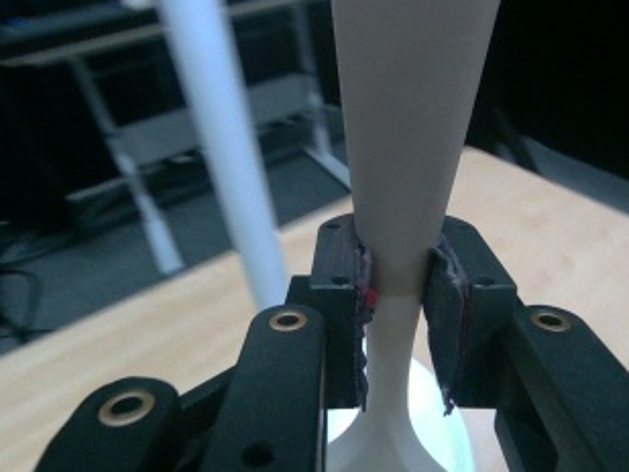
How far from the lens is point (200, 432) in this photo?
68 millimetres

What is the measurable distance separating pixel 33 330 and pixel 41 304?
123mm

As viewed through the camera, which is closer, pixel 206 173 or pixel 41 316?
pixel 41 316

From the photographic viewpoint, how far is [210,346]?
1.399 ft

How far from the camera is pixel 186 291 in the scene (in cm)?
49.8

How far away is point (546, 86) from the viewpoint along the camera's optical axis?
54.65 inches

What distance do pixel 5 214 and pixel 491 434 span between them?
195.5 cm

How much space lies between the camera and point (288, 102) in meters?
1.833

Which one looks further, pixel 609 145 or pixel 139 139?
pixel 139 139

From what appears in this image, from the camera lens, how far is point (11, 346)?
4.431ft

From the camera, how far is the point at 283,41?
1889 millimetres

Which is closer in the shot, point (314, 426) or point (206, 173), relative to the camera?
point (314, 426)

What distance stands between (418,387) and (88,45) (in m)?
0.936

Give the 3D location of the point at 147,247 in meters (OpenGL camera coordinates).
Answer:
(-0.598, -0.041, -1.648)

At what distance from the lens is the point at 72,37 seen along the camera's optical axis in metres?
0.886

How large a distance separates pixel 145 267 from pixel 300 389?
1.603 meters

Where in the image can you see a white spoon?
(410,147)

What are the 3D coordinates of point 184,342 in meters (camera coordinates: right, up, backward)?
(-0.125, -0.103, -0.438)
